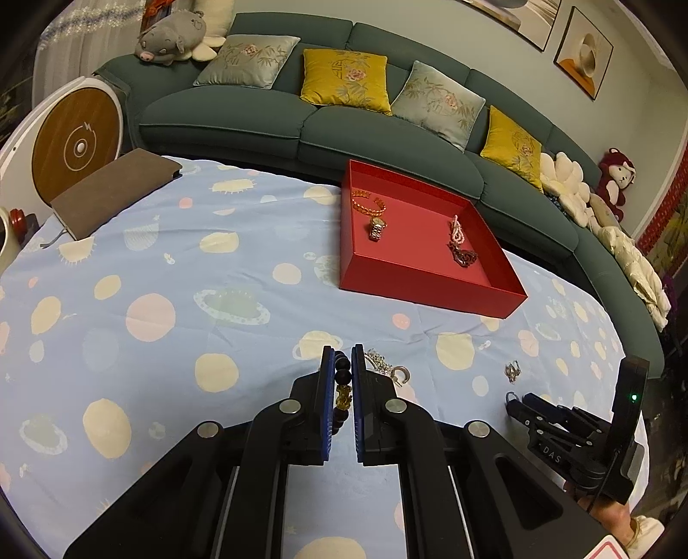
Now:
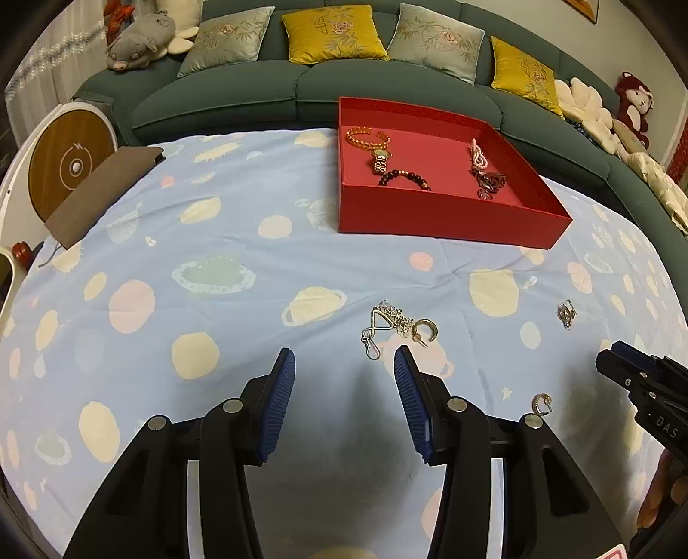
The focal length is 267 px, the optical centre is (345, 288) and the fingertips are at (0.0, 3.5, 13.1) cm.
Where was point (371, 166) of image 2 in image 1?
[368, 231]
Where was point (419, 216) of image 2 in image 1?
[404, 285]
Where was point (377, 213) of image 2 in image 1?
[373, 279]
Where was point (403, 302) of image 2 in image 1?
[386, 352]
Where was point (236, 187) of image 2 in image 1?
[253, 228]
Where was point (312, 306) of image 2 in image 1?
[316, 346]
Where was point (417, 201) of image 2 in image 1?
[403, 272]
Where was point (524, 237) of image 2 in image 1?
[485, 308]
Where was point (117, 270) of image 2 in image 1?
[133, 278]
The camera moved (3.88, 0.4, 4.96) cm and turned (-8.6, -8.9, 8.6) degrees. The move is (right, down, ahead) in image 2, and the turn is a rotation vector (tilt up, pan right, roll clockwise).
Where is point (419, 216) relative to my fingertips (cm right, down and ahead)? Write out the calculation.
Same point in image 1: (404, 285)
Lens distortion: small
With the camera's turn undone = (404, 285) rotated by (8.6, 8.9, -8.6) degrees = (446, 231)
Parallax in x = 446 - 419 = 27 px
Pixels from centre = 446 - 345 = 101 px
Depth = (focal length · move right - pixels from centre · move ahead) / parallax = (267 · 3.88 - 101 · 4.96) / 27 = (1035.96 - 500.96) / 27 = 535 / 27 = 19.8 cm
Right of the camera ≈ 5.7 cm
Down from the camera ≈ -5.7 cm
From the fingertips = (right, down, depth) - fingertips = (5.7, -5.7, 19.8) - (0.0, 3.5, 13.1) = (5.7, -9.2, 6.7) cm
Between the fingers? no
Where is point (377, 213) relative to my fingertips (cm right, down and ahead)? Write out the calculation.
Same point in image 1: (373, 279)
Lens distortion: small
With the camera's turn undone = (373, 279) rotated by (8.6, 8.9, -8.6) degrees = (412, 230)
Parallax in x = 412 - 377 = 35 px
Pixels from centre = 412 - 345 = 67 px
Depth = (focal length · move right - pixels from centre · move ahead) / parallax = (267 · 3.88 - 67 · 4.96) / 35 = (1035.96 - 332.32) / 35 = 703.64 / 35 = 20.1 cm
Right of the camera ≈ 2.5 cm
Down from the camera ≈ -5.9 cm
From the fingertips = (right, down, depth) - fingertips = (2.5, -5.9, 20.1) - (0.0, 3.5, 13.1) = (2.5, -9.4, 7.0) cm
Between the fingers? no
